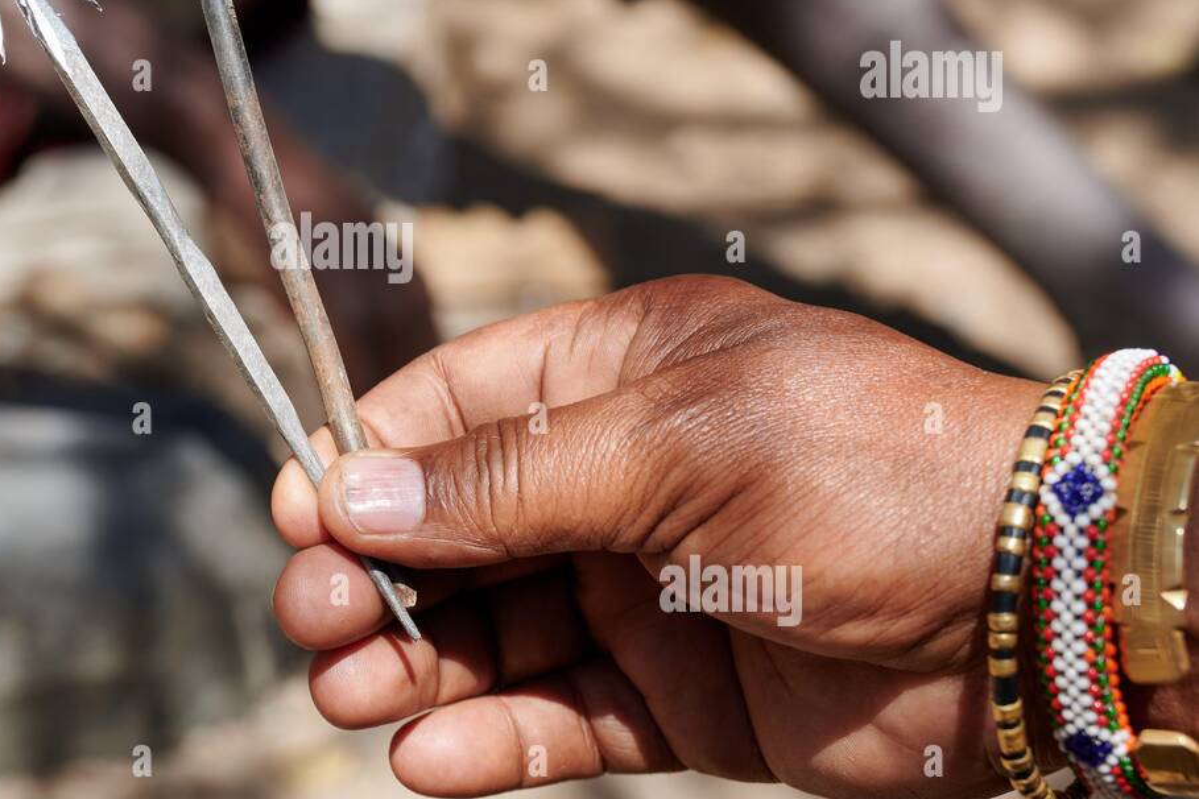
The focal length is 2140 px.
The striped bead bracelet near (x=1088, y=572) — depth? Roughly is fine. 341 mm.
Tell me the distance from the viewpoint to the metal rod near (x=106, y=125). Roughly is fine. 335 mm.
Range to the point at (x=661, y=632)? Roughly is fine. 405 mm.
what depth is the point at (x=385, y=645) at
Roughly is fine. 381 mm.
How much distance separates the camera from the point at (x=627, y=620)? Roughly is fine. 408 mm.
How far away does the point at (x=822, y=514) sit from the point where this was shot? Roughly is fine. 359 mm.
